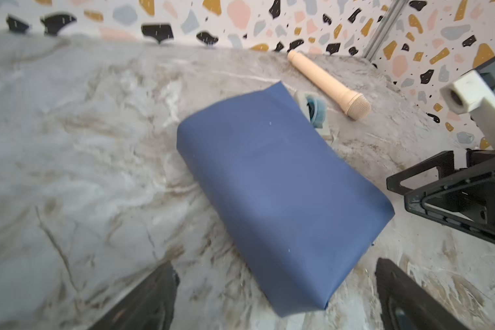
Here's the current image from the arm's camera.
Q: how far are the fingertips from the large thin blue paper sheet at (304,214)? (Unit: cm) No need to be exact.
10 cm.

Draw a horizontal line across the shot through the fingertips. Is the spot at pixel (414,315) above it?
No.

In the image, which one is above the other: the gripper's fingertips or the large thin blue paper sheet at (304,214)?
The large thin blue paper sheet at (304,214).

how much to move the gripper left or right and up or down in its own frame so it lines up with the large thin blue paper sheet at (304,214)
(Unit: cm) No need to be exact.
Right by 3 cm, down by 5 cm.

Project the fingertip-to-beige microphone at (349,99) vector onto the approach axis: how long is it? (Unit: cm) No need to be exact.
38 cm.

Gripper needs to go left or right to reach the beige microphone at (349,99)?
Right.

